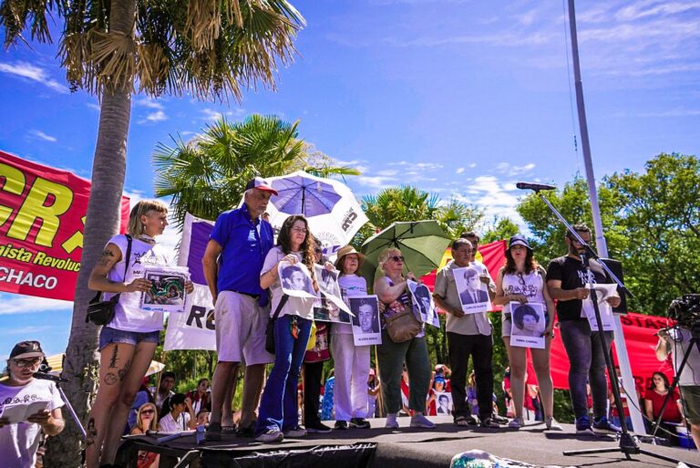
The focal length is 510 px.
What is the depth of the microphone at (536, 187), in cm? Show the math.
Edges: (515, 184), (555, 189)
Real span across the line of sight ≈ 36.6 cm
Apparent span = √((555 - 515)² + (189 - 184)²) = 40 px
Distance = focal length · real span / apparent span = 510 · 36.6 / 40 = 466.6 cm
